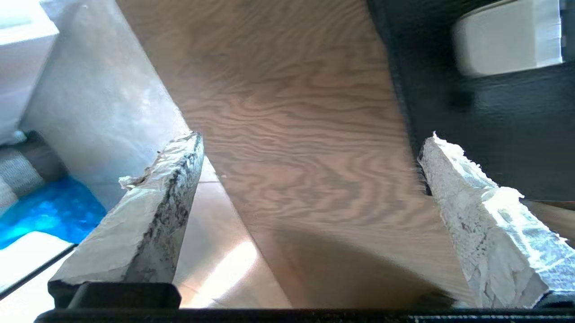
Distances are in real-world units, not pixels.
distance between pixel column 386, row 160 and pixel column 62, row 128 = 132.7 centimeters
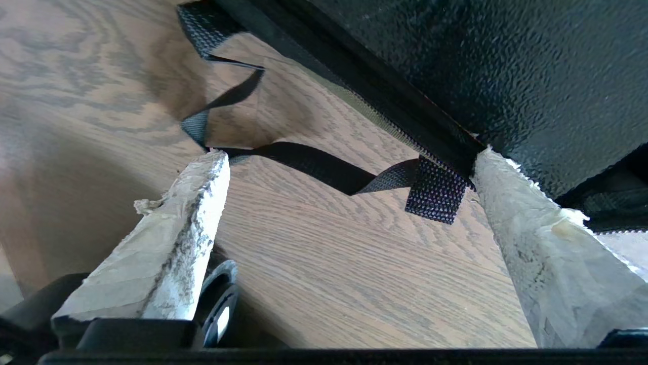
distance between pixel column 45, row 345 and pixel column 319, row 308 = 26.6 centimeters
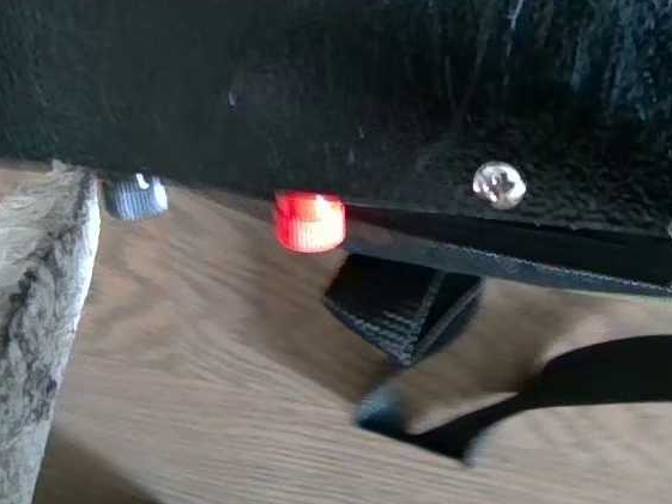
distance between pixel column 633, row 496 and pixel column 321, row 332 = 15.8 centimeters
